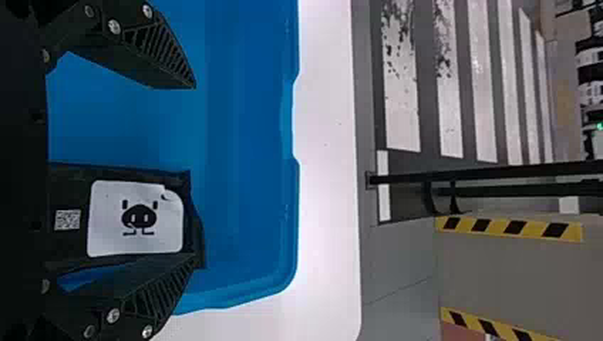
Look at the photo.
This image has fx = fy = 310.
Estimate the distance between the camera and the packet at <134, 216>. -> Approximately 0.24 m.
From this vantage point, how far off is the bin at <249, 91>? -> Approximately 0.32 m.
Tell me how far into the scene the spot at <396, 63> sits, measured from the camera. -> Approximately 1.98 m.
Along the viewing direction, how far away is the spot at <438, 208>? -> Approximately 2.16 m.
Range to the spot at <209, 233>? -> Approximately 0.31 m.
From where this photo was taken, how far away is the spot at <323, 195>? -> Approximately 0.42 m.
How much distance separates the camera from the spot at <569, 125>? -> Approximately 6.26 m.
